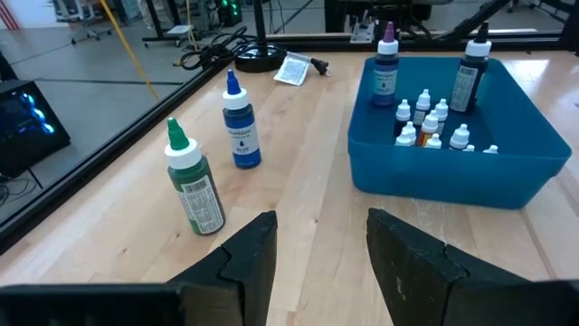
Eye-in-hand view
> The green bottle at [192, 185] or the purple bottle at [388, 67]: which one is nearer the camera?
The green bottle, I think.
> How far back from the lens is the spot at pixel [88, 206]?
I'd estimate 347 millimeters.
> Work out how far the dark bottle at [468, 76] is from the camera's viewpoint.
Its depth is about 415 millimeters.
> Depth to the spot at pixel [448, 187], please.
About 293 millimeters from the camera.
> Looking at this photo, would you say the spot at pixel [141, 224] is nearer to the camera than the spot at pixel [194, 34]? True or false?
true
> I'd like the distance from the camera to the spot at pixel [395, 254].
Estimated at 81 millimeters.
